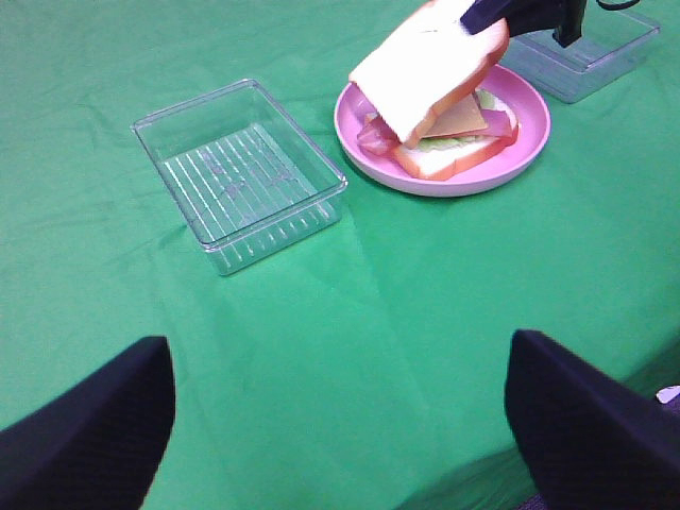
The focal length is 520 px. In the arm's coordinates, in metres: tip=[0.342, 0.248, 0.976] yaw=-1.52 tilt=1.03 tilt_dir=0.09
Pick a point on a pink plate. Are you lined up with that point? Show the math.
Pink plate: at (496, 170)
Where the gripper would land if lowered vertically: below the image
Offset right in the image ≈ 0.143 m
Offset up in the image ≈ 0.306 m
Image right, in the arm's axes = (cos(yaw), sin(yaw)) = (cos(-1.52), sin(-1.52)) = (0.051, -0.999)
Image up, in the arm's axes = (-sin(yaw), cos(yaw)) = (0.999, 0.051)
Move = offset right × image right + offset up × image up = 0.143 × (0.051, -0.999) + 0.306 × (0.999, 0.051) = (0.313, -0.127) m
Target = tip + move = (0.342, 0.248) + (0.313, -0.127) = (0.655, 0.121) m
Length of the move = √(0.313² + (-0.127)²) = 0.338 m
Lined up (within 0.02 m)? 0.338 ≥ 0.02, so no
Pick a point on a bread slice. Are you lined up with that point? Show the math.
Bread slice: at (430, 64)
Where the gripper would land if lowered vertically: below the image
Offset right in the image ≈ 0.075 m
Offset up in the image ≈ 0.344 m
Image right, in the arm's axes = (cos(yaw), sin(yaw)) = (cos(-1.52), sin(-1.52)) = (0.051, -0.999)
Image up, in the arm's axes = (-sin(yaw), cos(yaw)) = (0.999, 0.051)
Move = offset right × image right + offset up × image up = 0.075 × (0.051, -0.999) + 0.344 × (0.999, 0.051) = (0.347, -0.057) m
Target = tip + move = (0.342, 0.248) + (0.347, -0.057) = (0.689, 0.191) m
Length of the move = √(0.347² + (-0.057)²) = 0.352 m
Lined up (within 0.02 m)? 0.352 ≥ 0.02, so no
